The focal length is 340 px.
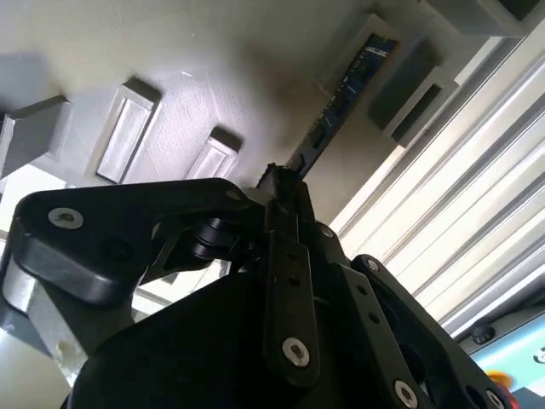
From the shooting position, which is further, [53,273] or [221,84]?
[221,84]

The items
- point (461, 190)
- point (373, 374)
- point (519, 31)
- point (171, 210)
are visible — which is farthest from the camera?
point (461, 190)

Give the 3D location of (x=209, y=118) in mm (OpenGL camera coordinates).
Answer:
(-32, 44, -174)

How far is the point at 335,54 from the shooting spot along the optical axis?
0.527 ft

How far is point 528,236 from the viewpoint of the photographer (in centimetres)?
22.1

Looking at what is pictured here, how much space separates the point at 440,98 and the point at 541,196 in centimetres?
11.5

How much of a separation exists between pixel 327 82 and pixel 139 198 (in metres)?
0.116

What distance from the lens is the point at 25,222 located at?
0.066 m

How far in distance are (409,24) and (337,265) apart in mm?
124

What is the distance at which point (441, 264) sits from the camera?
0.233 m

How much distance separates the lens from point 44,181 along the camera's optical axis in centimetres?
19.9

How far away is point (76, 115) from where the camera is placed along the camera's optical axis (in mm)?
173

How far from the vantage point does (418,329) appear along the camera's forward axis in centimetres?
9.3

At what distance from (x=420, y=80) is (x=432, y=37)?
20 mm

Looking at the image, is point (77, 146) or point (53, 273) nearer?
point (53, 273)

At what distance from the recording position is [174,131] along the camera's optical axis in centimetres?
17.7

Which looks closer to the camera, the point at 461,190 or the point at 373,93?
the point at 373,93

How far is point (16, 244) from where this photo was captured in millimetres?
66

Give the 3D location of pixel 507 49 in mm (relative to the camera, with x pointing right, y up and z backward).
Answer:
(117, 76, -165)

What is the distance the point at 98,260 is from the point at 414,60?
16.2 centimetres

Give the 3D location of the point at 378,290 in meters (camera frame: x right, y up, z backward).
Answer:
(0.033, -0.027, -0.104)

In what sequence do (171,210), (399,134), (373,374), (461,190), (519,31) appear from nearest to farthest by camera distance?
(373,374), (171,210), (519,31), (399,134), (461,190)

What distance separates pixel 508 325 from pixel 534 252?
56 mm
